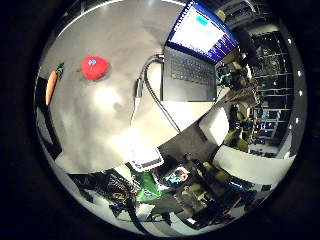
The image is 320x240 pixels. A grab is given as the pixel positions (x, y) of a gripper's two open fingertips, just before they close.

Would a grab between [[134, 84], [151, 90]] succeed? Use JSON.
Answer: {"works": false, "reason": "blocked"}

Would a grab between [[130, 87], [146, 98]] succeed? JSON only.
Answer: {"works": true}

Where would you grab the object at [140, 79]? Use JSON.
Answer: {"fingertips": [[131, 98], [144, 100]]}

